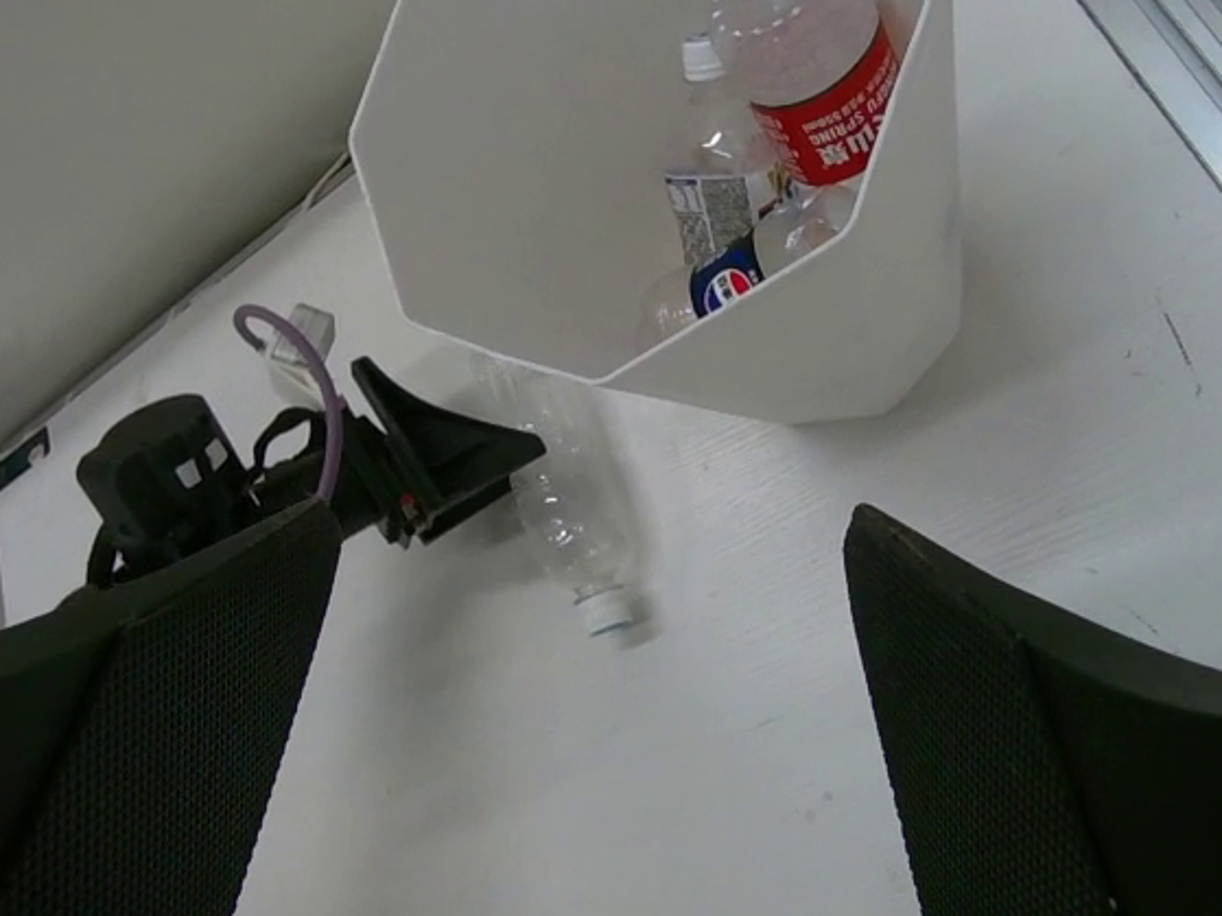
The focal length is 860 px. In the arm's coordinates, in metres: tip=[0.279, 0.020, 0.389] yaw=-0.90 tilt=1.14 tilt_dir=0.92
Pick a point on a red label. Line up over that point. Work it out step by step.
Red label: at (838, 121)
Spot straight below the gripper: (936, 573)
Offset right in the image ~ 0.002 m
Offset up in the image ~ 0.177 m
Image right, in the arm's axes = (cos(yaw), sin(yaw)) = (cos(-0.90), sin(-0.90)) = (0.622, -0.783)
Image up, in the arm's axes = (-sin(yaw), cos(yaw)) = (0.783, 0.622)
Move = offset right * image right + offset up * image up = 0.002 * (0.622, -0.783) + 0.177 * (0.783, 0.622) = (0.140, 0.109) m
New position = tip + move = (0.279, 0.020) + (0.140, 0.109) = (0.419, 0.129) m
Length of the move = sqrt(0.140**2 + 0.109**2) = 0.177 m
Already lined up (within 0.02 m)? 0.177 >= 0.02, so no
